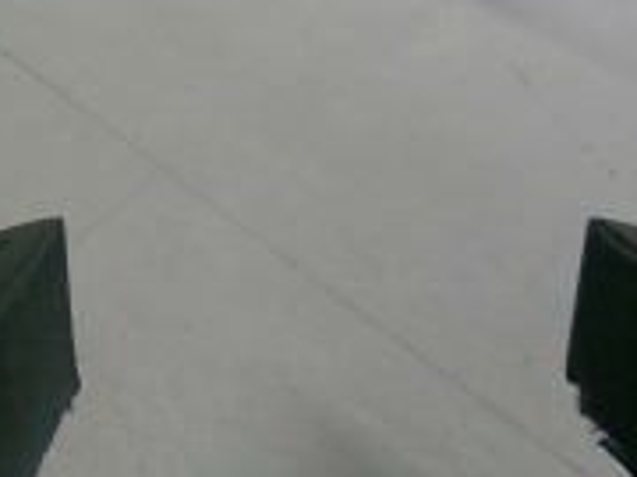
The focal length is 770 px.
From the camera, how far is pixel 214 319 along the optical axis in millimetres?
163

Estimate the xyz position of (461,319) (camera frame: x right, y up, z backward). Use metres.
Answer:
(0.030, -0.017, -0.168)

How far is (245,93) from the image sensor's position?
20.0cm

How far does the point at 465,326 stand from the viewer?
6.58 inches

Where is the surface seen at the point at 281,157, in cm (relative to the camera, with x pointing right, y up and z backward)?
(-0.9, 2.0, -18.9)

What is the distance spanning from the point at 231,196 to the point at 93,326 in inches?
1.76

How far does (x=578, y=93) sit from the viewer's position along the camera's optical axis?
20.8 cm

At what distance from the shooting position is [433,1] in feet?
0.737

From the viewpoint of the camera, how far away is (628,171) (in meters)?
0.194

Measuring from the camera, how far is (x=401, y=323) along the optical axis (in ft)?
0.545

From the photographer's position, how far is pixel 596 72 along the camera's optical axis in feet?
0.695

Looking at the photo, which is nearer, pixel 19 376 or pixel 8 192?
pixel 19 376

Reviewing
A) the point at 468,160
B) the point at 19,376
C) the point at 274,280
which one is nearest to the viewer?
the point at 19,376

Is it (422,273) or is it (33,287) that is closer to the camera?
(33,287)

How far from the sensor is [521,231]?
0.596 feet

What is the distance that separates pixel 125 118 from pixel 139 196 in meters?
0.025

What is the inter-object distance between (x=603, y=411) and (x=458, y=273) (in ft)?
0.261

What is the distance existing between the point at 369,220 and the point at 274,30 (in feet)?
0.225

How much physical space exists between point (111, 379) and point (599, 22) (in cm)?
16.6

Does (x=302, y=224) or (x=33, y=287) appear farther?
(x=302, y=224)

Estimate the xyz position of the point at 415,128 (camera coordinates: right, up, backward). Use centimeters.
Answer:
(2.4, 2.8, -19.7)

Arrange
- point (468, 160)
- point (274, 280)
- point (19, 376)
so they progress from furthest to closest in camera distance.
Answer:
point (468, 160) > point (274, 280) > point (19, 376)

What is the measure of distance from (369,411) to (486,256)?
0.047 meters
